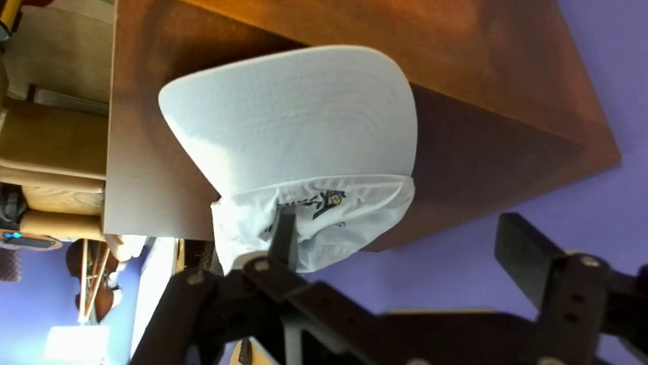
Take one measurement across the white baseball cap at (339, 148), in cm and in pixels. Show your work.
Actual size ≈ 13.3 cm
Endpoints: (210, 182), (417, 129)
Size in pixels = sqrt((417 - 210)^2 + (182 - 129)^2) = 214 px
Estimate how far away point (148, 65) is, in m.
0.184
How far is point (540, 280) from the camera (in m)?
0.129
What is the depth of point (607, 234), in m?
0.352
